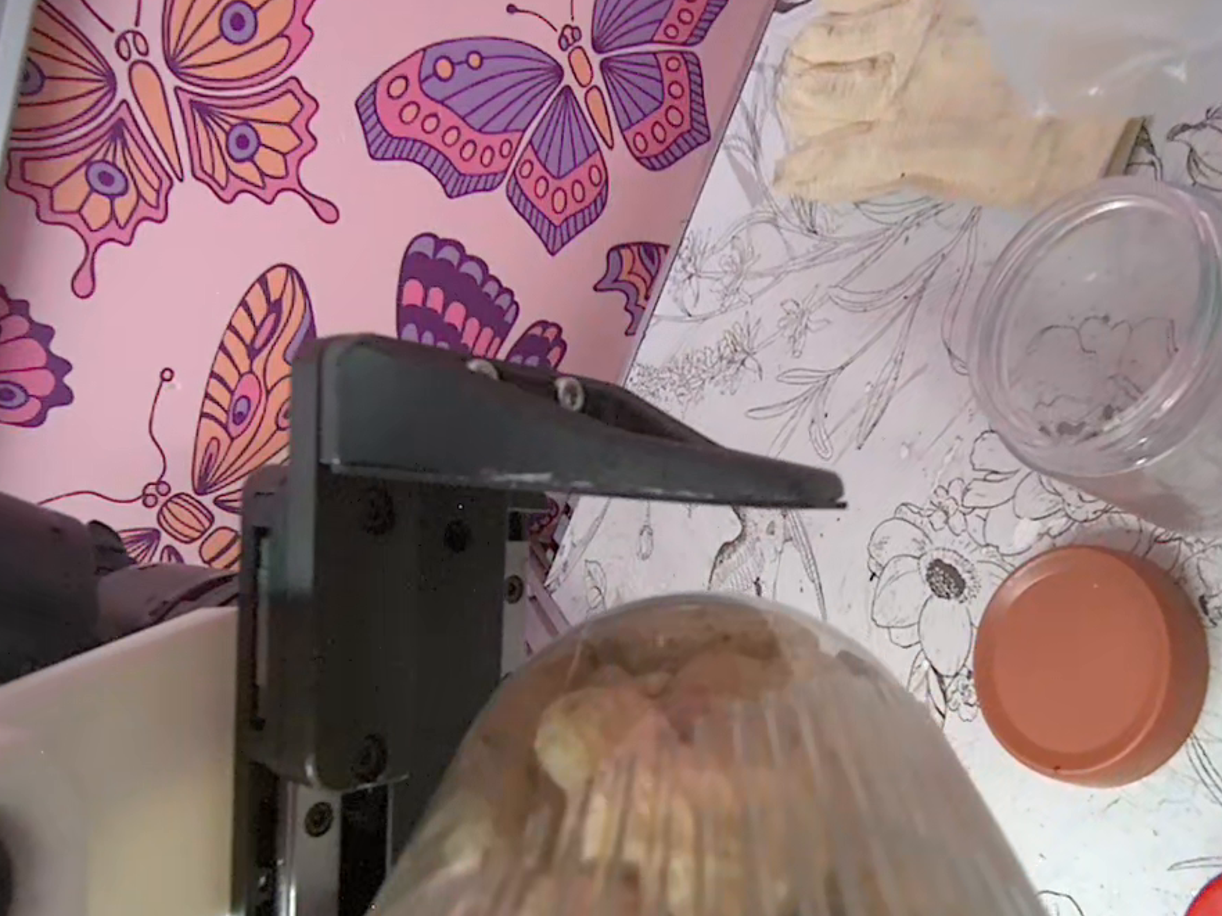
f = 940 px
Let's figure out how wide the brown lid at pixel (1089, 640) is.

8.2 centimeters

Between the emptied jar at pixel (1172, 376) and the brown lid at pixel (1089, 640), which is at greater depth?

The brown lid

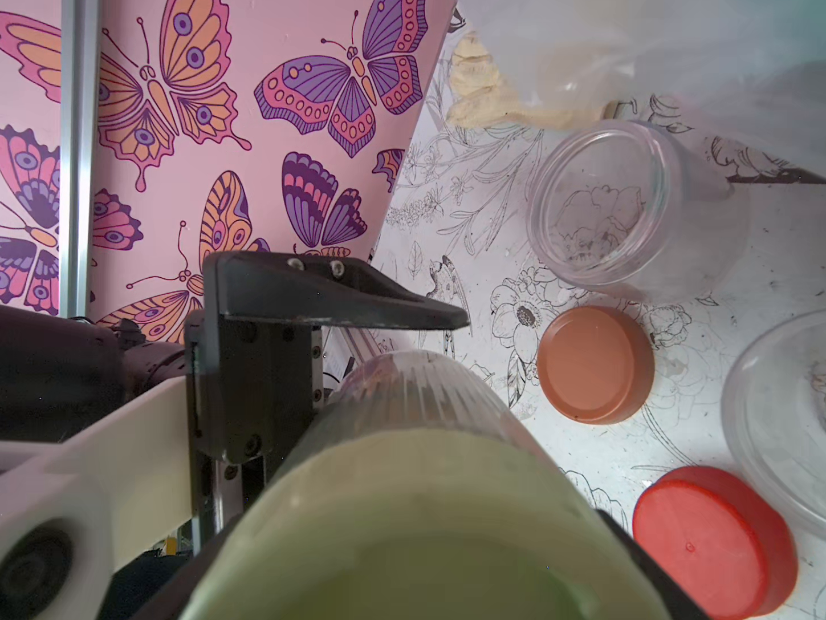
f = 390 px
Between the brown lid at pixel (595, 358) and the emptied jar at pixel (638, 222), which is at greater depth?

The brown lid

